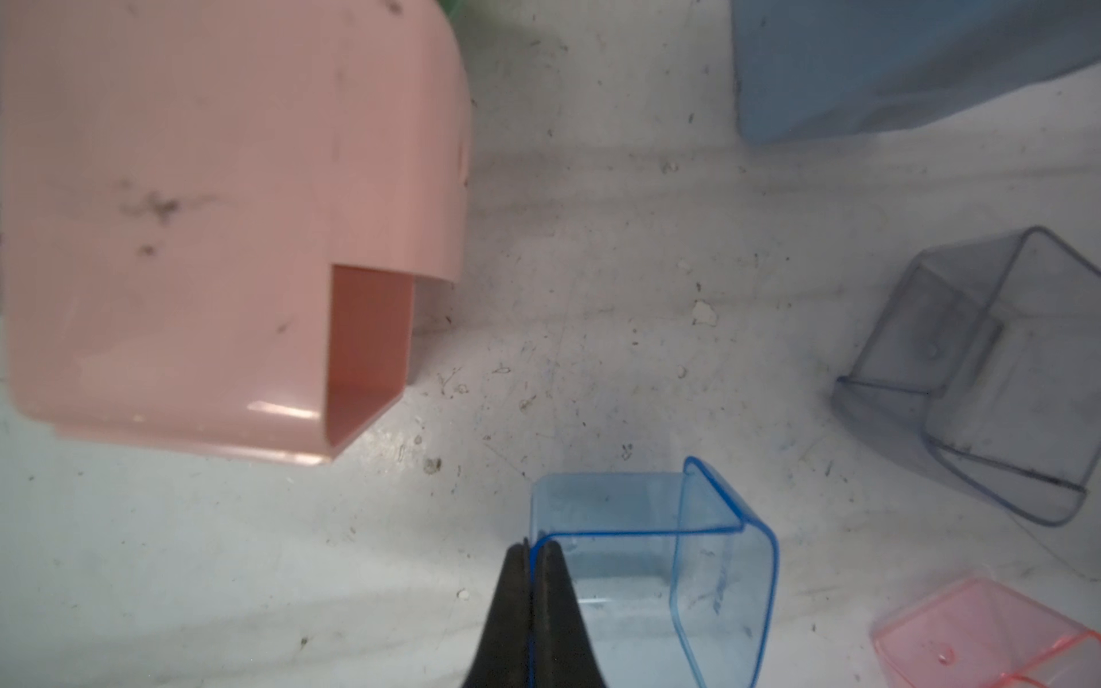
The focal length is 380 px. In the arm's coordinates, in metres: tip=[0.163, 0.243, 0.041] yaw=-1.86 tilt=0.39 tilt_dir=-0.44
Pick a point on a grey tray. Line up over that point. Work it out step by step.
Grey tray: pixel (982, 368)
Where the gripper would land: (531, 505)
Gap right in the image ≈ 0.152 m
Gap up in the image ≈ 0.041 m
Image right, in the arm's axes = (cos(yaw), sin(yaw)) = (cos(-1.86), sin(-1.86)) = (-0.285, -0.958)
Image up, in the arm's axes = (-sin(yaw), cos(yaw)) = (0.958, -0.285)
Move = gap right * image right + gap up * image up = 0.152 * (-0.285, -0.958) + 0.041 * (0.958, -0.285) = (-0.004, -0.157) m
New position = tip + move = (0.163, 0.243) + (-0.004, -0.157) = (0.159, 0.086) m
Length of the move = sqrt((-0.004)^2 + (-0.157)^2) = 0.157 m
Lined up before moving (within 0.02 m)? 0.157 >= 0.02, so no
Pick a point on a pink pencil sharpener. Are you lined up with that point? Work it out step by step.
Pink pencil sharpener: pixel (225, 225)
Where the gripper would land: (531, 505)
Gap right in the image ≈ -0.049 m
Gap up in the image ≈ 0.070 m
Image right, in the arm's axes = (cos(yaw), sin(yaw)) = (cos(-1.86), sin(-1.86)) = (-0.285, -0.958)
Image up, in the arm's axes = (-sin(yaw), cos(yaw)) = (0.958, -0.285)
Move = gap right * image right + gap up * image up = -0.049 * (-0.285, -0.958) + 0.070 * (0.958, -0.285) = (0.081, 0.027) m
New position = tip + move = (0.163, 0.243) + (0.081, 0.027) = (0.244, 0.270) m
Length of the move = sqrt(0.081^2 + 0.027^2) = 0.085 m
Lined up (within 0.02 m)? 0.085 >= 0.02, so no
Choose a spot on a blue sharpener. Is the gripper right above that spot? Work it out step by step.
Blue sharpener: pixel (893, 58)
Where the gripper would land: (531, 505)
Gap right in the image ≈ 0.062 m
Gap up in the image ≈ 0.101 m
Image right, in the arm's axes = (cos(yaw), sin(yaw)) = (cos(-1.86), sin(-1.86)) = (-0.285, -0.958)
Image up, in the arm's axes = (-sin(yaw), cos(yaw)) = (0.958, -0.285)
Move = gap right * image right + gap up * image up = 0.062 * (-0.285, -0.958) + 0.101 * (0.958, -0.285) = (0.079, -0.088) m
New position = tip + move = (0.163, 0.243) + (0.079, -0.088) = (0.242, 0.155) m
Length of the move = sqrt(0.079^2 + (-0.088)^2) = 0.118 m
Lined up (within 0.02 m)? 0.118 >= 0.02, so no
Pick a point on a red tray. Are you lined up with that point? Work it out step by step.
Red tray: pixel (990, 637)
Where the gripper would land: (531, 505)
Gap right in the image ≈ 0.170 m
Gap up in the image ≈ -0.053 m
Image right, in the arm's axes = (cos(yaw), sin(yaw)) = (cos(-1.86), sin(-1.86)) = (-0.285, -0.958)
Image up, in the arm's axes = (-sin(yaw), cos(yaw)) = (0.958, -0.285)
Move = gap right * image right + gap up * image up = 0.170 * (-0.285, -0.958) + (-0.053) * (0.958, -0.285) = (-0.099, -0.148) m
New position = tip + move = (0.163, 0.243) + (-0.099, -0.148) = (0.064, 0.095) m
Length of the move = sqrt((-0.099)^2 + (-0.148)^2) = 0.178 m
Lined up (within 0.02 m)? 0.178 >= 0.02, so no
